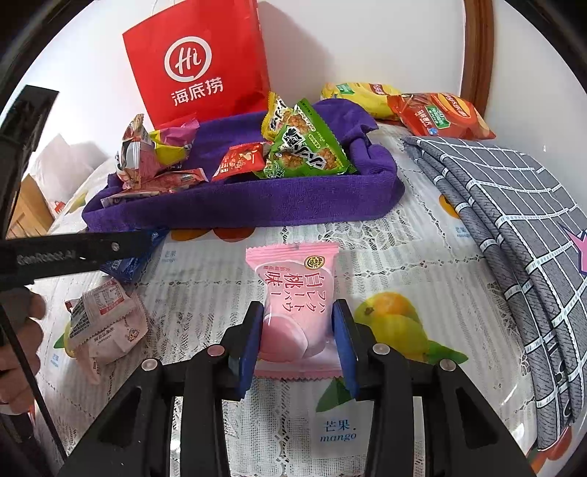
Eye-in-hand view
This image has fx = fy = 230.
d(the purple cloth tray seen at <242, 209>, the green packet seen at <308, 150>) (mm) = 71
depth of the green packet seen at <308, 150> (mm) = 171
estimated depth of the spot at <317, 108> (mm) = 280
